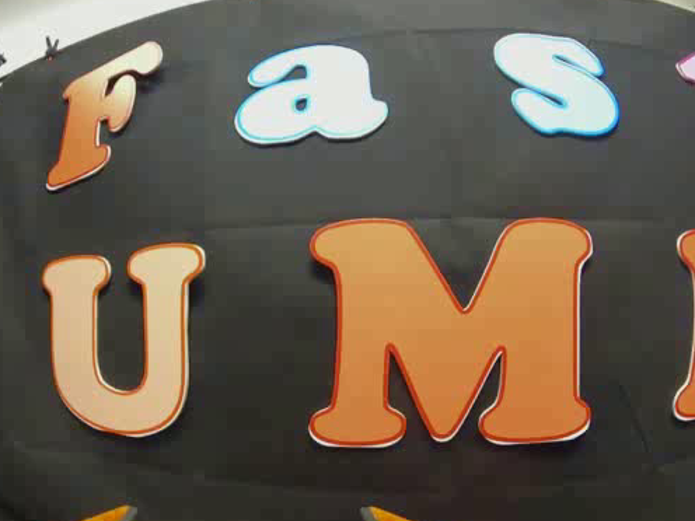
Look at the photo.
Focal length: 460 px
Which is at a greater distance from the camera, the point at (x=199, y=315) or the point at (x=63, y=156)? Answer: the point at (x=63, y=156)
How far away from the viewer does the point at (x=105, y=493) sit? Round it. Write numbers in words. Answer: fifty-five centimetres
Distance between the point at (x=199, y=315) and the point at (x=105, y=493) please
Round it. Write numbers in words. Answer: thirty-eight centimetres
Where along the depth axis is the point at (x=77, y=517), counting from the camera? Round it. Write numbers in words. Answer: fifty-four centimetres
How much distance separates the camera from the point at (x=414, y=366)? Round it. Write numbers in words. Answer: fifty-three centimetres
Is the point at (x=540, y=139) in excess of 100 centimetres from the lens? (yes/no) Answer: no
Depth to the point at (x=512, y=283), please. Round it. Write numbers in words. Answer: fifty-four centimetres
